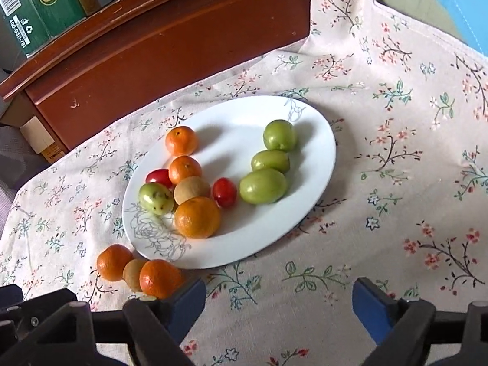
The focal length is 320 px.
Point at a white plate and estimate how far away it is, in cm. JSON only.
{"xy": [230, 129], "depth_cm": 33.1}
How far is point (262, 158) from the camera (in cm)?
25.9
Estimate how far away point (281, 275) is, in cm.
21.7
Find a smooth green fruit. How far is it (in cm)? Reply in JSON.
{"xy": [266, 158], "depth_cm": 25.7}
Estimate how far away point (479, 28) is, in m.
0.16
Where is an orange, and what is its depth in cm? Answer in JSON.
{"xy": [198, 215], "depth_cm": 23.4}
